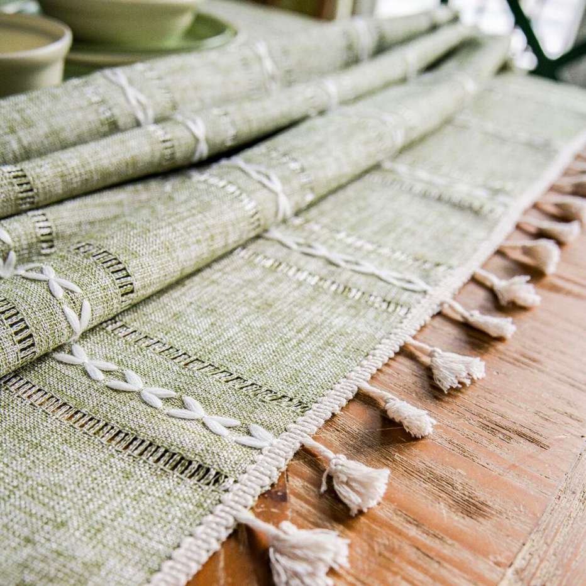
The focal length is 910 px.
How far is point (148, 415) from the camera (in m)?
0.316
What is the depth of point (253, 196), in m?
0.402
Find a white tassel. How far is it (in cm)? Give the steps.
Position in the image: (351, 479)
Endpoints: (302, 441), (380, 500)
Size in pixels = sqrt((380 - 302)**2 + (500 - 441)**2) = 98 px
Real size ~ 3.2 cm
Distance from the camera = focal length * real size / size in pixels = 910 * 3.2 / 98 = 29.7 cm
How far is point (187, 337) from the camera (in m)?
0.351
